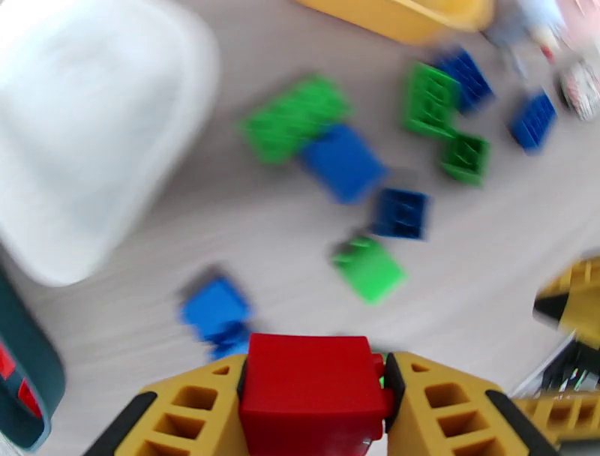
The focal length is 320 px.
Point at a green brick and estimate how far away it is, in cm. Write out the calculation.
Pixel: (365, 265)
Edges: (351, 284), (387, 252)
Span in the image = sqrt((387 - 351)^2 + (284 - 252)^2) = 48 px
True span: about 3.1 cm
Distance from the camera = focal length * true span / span in the image = 320 * 3.1 / 48 = 20.7 cm
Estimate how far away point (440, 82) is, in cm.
20.1
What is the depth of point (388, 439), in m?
0.07
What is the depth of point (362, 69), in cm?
21.4
